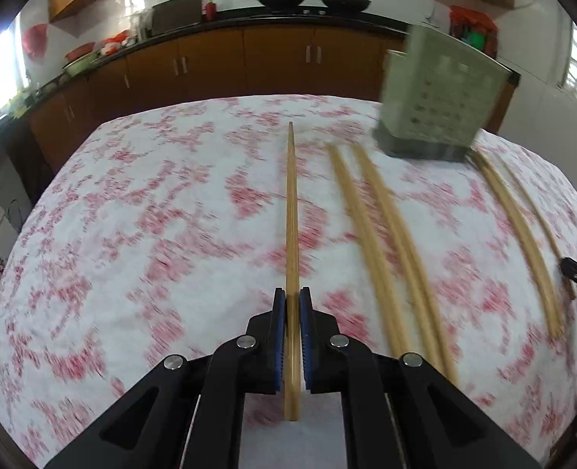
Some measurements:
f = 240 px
- Along the viewing direction, how far away is the wooden chopstick near x=291, y=217 in mm?
- About 162 millimetres
- I'm trying to figure out if the grey-green perforated utensil holder near x=438, y=97 or the spot at pixel x=243, y=43 is closer to the camera. Which?
- The grey-green perforated utensil holder near x=438, y=97
- Is the distance from the camera to the spot at pixel x=386, y=277 smaller than the distance from the camera to the spot at pixel x=283, y=412? Reply YES or NO.
- NO
- How far apart are the grey-green perforated utensil holder near x=438, y=97 and the wooden chopstick near x=291, y=217 in real space, point to point in mm?
- About 184 millimetres
- If I'm looking through this camera, how far away is the spot at pixel x=325, y=358 in mm?
- About 70 millimetres
- what's the real distance the spot at pixel x=374, y=282 to the spot at pixel x=283, y=412
Measure in mm.
- About 91 millimetres
- Distance of the spot at pixel x=386, y=277 relative to the spot at pixel x=325, y=358 in mm?
- About 84 millimetres
- Checking: how far is the spot at pixel x=374, y=282 from my camera right now in mm?
- About 136 millimetres
